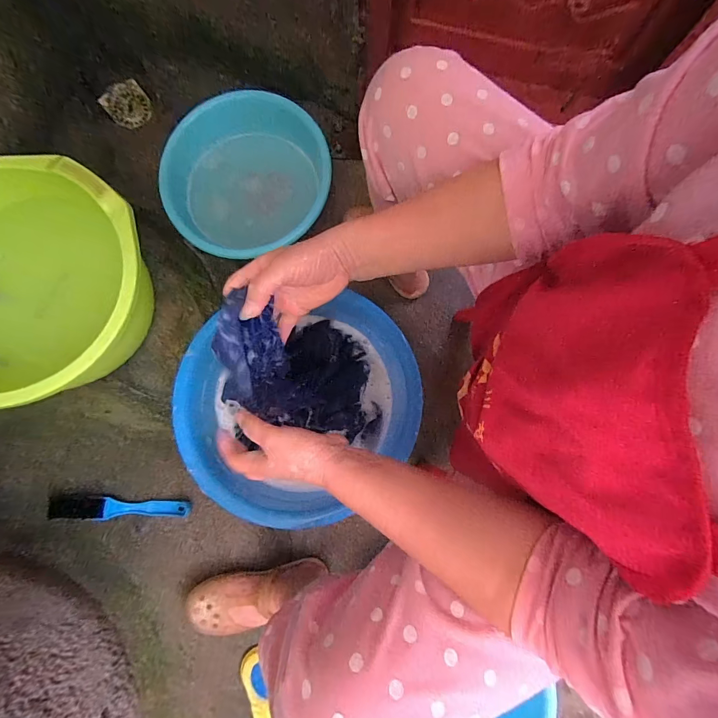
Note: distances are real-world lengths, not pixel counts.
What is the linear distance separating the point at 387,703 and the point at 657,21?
2.704 ft

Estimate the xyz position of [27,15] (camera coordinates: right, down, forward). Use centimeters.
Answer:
(-69.4, -71.8, 75.4)

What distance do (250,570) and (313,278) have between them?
1.931ft

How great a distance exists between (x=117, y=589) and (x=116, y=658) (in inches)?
3.85

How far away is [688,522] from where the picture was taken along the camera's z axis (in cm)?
15.6

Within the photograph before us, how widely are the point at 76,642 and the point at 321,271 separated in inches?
26.48

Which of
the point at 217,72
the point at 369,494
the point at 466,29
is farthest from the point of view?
the point at 217,72

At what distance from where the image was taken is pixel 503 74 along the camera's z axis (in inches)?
26.77

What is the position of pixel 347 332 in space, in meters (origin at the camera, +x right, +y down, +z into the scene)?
(-0.021, -0.051, 0.688)

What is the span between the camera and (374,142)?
37.8cm

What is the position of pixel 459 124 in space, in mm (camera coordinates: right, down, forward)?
(92, -215, 330)

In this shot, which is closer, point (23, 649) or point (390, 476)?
point (390, 476)

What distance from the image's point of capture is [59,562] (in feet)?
2.017

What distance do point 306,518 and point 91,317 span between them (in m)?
0.675

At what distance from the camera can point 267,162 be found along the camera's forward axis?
82.0cm

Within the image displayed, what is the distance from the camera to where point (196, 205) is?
77.5 cm

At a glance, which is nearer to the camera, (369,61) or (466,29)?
(466,29)

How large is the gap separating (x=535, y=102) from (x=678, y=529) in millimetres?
815

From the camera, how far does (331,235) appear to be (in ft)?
1.091

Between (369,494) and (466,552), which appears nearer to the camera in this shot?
(466,552)

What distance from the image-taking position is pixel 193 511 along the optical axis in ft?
2.201

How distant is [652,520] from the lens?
0.170 metres

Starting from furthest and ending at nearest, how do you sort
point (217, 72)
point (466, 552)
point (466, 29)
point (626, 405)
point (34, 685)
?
point (217, 72), point (466, 29), point (34, 685), point (466, 552), point (626, 405)
